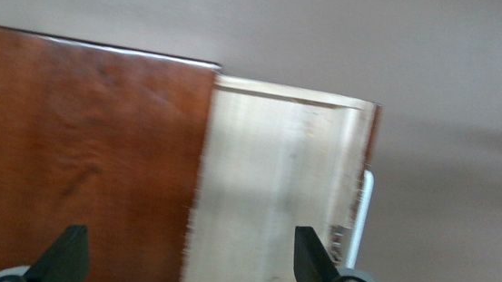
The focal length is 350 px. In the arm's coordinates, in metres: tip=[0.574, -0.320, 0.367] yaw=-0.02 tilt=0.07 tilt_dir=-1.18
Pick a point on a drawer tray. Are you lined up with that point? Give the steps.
Drawer tray: pixel (275, 189)
Where the gripper would land: (198, 142)
Gap right in the picture ≈ 0.093 m
Gap up in the picture ≈ -0.090 m
Picture right, in the arm's axes = (cos(yaw), sin(yaw)) = (cos(-0.02), sin(-0.02)) = (1.000, -0.020)
Picture up, in the arm's axes = (-sin(yaw), cos(yaw)) = (0.020, 1.000)
Move = gap right · picture right + gap up · picture up = 0.093 · (1.000, -0.020) + (-0.090) · (0.020, 1.000) = (0.091, -0.092) m
New position = tip + move = (0.574, -0.320) + (0.091, -0.092) = (0.665, -0.412) m
Distance to move = √(0.091² + (-0.092)²) = 0.129 m
Lined up (within 0.02 m)? 0.129 ≥ 0.02, so no
